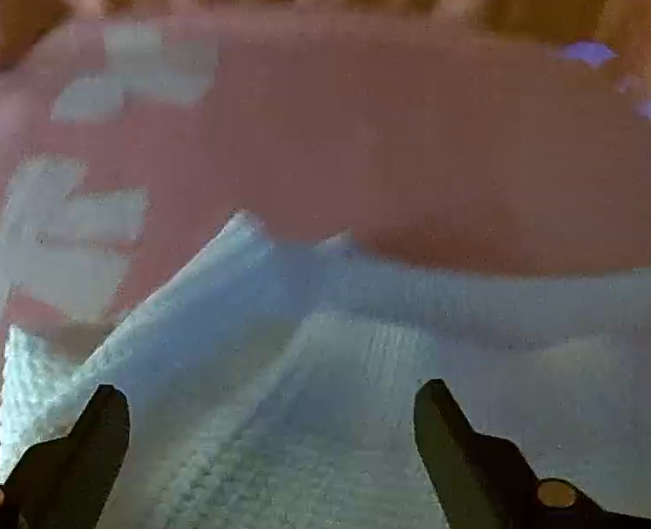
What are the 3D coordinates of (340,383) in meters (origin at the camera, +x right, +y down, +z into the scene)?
(0.005, 0.038, 0.172)

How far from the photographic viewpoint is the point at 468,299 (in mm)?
198

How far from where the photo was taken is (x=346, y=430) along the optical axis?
0.524 ft

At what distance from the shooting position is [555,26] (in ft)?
1.08

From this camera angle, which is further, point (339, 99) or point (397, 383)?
point (339, 99)

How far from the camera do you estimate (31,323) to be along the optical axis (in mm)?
179

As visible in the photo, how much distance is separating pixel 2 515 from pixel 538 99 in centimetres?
31.4

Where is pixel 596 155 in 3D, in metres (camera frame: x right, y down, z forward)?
(0.148, -0.057, 0.260)

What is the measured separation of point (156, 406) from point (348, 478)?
0.06 metres

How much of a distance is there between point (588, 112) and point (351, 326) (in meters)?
0.21

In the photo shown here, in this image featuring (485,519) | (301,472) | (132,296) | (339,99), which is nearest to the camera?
(485,519)

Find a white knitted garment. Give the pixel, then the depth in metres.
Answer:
(324, 511), 0.139 metres

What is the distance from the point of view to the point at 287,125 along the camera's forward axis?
259 millimetres

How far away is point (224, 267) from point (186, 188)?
0.208ft

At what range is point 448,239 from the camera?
218mm

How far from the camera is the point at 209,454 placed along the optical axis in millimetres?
147

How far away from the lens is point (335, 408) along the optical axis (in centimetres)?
16.5

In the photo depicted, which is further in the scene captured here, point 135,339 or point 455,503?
point 135,339

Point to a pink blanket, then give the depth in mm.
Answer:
(357,136), 256 mm
